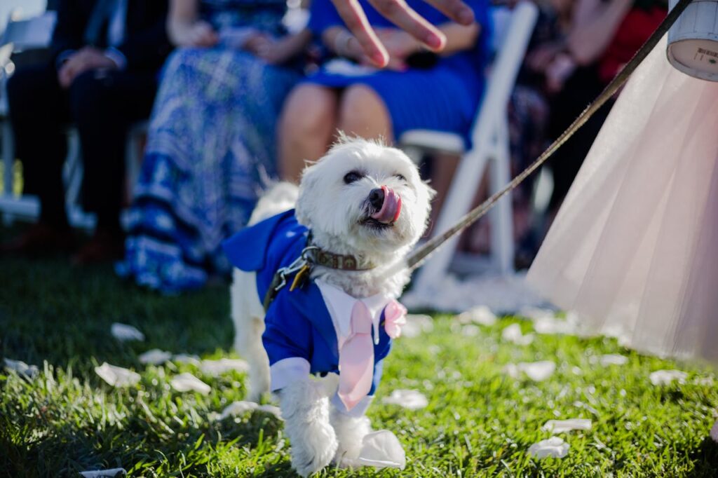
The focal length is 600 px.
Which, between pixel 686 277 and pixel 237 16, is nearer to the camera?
pixel 686 277

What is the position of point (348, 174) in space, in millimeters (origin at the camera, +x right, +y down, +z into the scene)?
(-27, -160, 1492)

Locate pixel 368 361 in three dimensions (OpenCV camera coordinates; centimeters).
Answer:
(2, 29, 144)

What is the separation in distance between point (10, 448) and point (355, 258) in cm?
87

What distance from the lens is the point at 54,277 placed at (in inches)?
121

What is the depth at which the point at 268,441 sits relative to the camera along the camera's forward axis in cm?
151

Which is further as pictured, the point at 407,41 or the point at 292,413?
the point at 407,41

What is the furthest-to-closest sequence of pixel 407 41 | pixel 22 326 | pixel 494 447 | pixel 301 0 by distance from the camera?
pixel 301 0, pixel 407 41, pixel 22 326, pixel 494 447

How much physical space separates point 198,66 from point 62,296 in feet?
4.67

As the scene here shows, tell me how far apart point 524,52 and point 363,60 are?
1357 mm

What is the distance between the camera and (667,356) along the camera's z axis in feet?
5.29

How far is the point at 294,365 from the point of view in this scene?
1.38 meters

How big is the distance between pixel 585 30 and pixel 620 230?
2453mm

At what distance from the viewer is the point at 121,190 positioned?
360 centimetres

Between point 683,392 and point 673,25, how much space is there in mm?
1181

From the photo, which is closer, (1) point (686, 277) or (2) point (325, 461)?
(2) point (325, 461)

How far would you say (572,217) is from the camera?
1.79 m

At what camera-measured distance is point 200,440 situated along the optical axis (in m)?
1.41

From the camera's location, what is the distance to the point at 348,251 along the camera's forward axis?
1496 mm

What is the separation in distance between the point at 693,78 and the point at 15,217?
541 cm

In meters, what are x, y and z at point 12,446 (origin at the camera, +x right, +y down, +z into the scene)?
(-0.76, 0.45, 1.31)

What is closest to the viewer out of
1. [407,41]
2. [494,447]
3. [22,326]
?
[494,447]

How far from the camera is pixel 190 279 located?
3.21 m
